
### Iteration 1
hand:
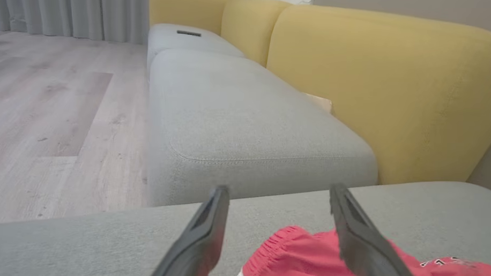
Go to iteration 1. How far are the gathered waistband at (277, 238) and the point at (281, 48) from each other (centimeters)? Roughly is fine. 132
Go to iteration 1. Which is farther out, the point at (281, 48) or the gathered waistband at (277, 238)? point at (281, 48)

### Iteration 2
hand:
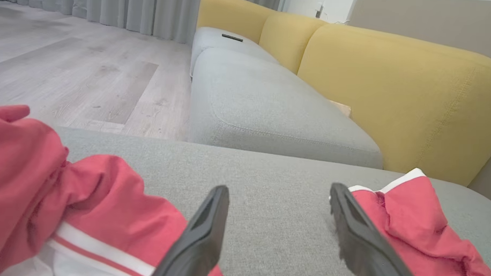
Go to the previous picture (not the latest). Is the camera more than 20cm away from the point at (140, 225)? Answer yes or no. yes
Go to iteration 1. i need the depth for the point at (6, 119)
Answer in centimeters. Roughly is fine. 125
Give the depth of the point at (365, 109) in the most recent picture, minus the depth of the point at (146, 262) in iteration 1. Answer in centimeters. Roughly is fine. 72
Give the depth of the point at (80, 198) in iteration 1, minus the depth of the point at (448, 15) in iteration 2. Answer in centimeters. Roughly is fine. -19
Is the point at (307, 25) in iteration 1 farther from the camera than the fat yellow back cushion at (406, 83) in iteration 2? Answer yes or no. yes
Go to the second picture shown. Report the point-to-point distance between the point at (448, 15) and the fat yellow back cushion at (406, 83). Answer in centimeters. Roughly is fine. 54
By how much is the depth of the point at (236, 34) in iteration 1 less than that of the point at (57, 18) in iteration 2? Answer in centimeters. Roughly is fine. 83
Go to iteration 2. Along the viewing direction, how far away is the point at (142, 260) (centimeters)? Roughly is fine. 19
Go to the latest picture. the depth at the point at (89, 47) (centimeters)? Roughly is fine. 225
